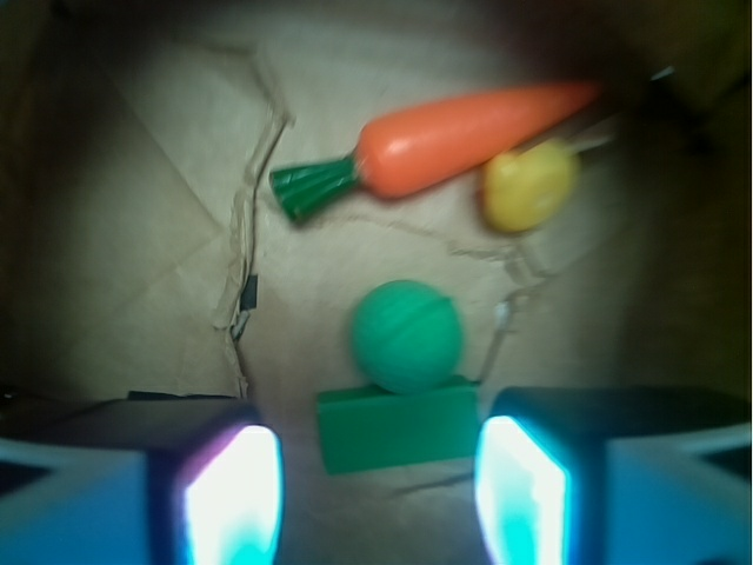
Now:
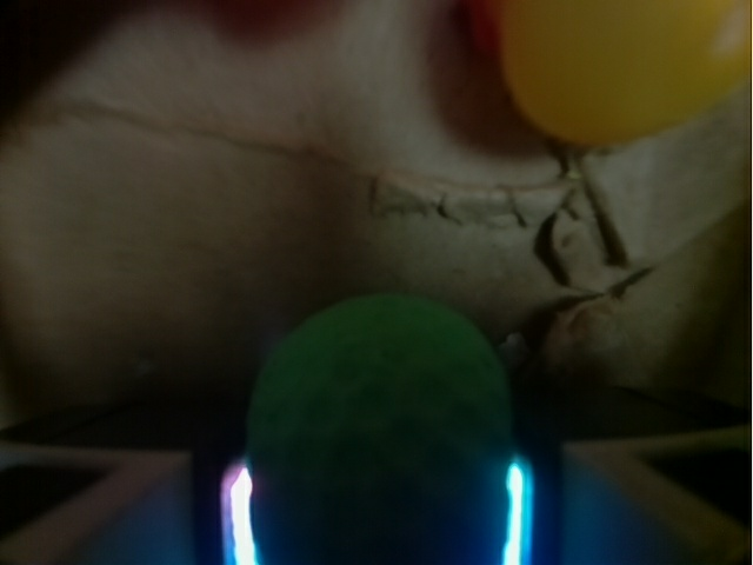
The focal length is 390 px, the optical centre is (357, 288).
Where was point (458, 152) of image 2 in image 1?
[476, 234]
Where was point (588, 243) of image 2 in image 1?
[526, 266]
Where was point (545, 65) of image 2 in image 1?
[498, 211]
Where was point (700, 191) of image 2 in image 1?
[569, 247]
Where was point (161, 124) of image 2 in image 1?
[384, 223]
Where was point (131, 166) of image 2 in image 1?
[372, 235]
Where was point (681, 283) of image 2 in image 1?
[570, 284]
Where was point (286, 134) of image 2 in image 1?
[422, 228]
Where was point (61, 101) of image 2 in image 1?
[353, 214]
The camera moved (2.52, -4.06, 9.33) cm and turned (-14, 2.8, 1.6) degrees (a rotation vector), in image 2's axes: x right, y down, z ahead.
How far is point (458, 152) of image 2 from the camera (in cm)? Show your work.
Same point in image 1: (476, 234)
Lens distortion: small
With the camera's turn undone = (476, 234) rotated by (14, -2.8, -1.6) degrees = (460, 130)
Shift in y = 130 - 152 = -22 px
Pixels from centre = 130 - 288 = -158 px
Depth = (focal length × move down - pixels from centre × move ahead) / shift = (390 × (-4.06) - (-158) × 9.33) / (-22) = (-1583.4 - (-1474.14)) / (-22) = -109.26 / (-22) = 5.0 cm
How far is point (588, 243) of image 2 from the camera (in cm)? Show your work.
Same point in image 1: (526, 266)
Lens distortion: small
With the camera's turn undone = (526, 266) rotated by (14, -2.8, -1.6) degrees = (509, 164)
Shift in x = 509 - 588 = -79 px
Pixels from centre = 509 - 357 = 152 px
Depth = (focal length × move right - pixels from centre × move ahead) / shift = (390 × 2.52 - 152 × 9.33) / (-79) = (982.8 - 1418.16) / (-79) = -435.36 / (-79) = 5.5 cm
